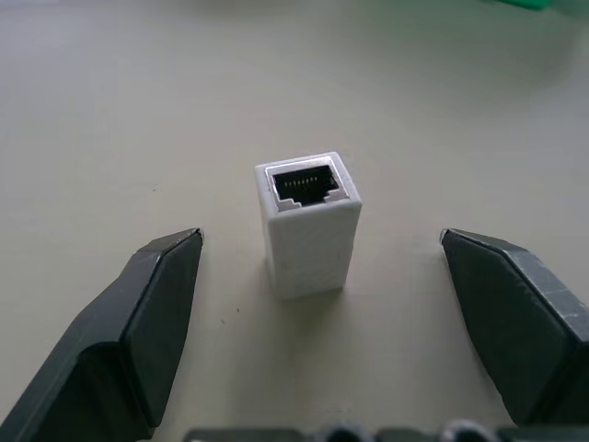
1. Planning a pinch grasp on the white coupler: how wide is it?
Maybe 2.1 cm.
